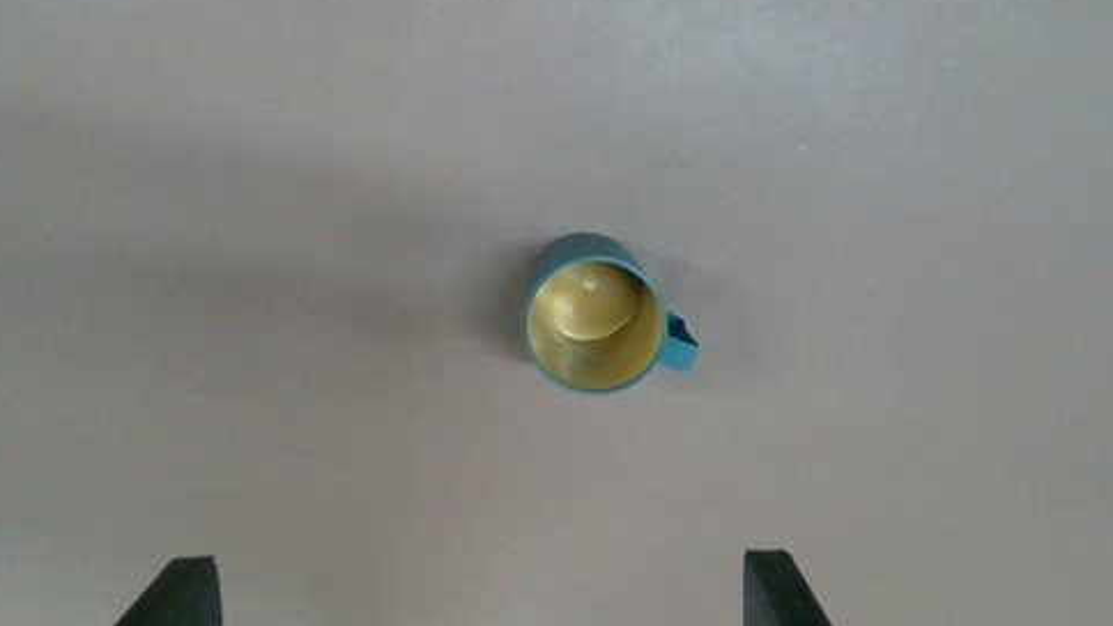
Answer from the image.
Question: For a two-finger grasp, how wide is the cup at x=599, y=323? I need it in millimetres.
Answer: 95 millimetres

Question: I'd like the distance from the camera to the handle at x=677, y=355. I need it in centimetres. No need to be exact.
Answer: 54 centimetres

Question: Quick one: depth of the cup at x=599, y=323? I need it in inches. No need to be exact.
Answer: 24 inches

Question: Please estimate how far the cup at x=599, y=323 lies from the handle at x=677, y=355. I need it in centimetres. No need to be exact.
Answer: 8 centimetres

